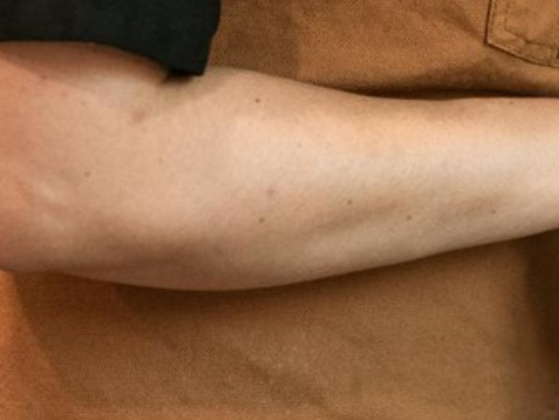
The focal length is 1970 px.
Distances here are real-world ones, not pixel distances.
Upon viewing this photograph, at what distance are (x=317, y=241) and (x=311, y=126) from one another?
48 millimetres

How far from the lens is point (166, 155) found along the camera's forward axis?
29.6 inches

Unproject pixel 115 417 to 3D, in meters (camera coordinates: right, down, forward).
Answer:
(-0.07, 0.09, 0.93)

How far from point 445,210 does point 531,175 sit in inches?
1.6

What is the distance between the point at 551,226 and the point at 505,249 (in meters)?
0.10

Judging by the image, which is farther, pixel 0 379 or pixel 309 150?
pixel 0 379

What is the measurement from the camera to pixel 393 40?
2.81ft

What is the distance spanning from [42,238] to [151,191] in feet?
0.15

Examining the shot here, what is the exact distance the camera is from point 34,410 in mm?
945

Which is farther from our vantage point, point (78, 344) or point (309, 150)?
point (78, 344)

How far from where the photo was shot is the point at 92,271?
794 mm

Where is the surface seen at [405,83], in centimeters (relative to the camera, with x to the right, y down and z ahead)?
(5, -6, 87)

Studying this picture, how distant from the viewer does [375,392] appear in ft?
3.06

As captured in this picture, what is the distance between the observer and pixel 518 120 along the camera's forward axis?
84 centimetres

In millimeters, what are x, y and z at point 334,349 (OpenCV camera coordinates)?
(25, 64, 919)

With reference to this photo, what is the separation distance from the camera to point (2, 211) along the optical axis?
2.48 ft

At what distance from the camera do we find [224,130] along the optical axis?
0.76 meters

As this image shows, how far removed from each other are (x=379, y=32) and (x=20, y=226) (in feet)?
0.61

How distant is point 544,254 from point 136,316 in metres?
0.21

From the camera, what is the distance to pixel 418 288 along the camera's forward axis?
929 millimetres

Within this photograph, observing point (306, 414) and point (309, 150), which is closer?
point (309, 150)
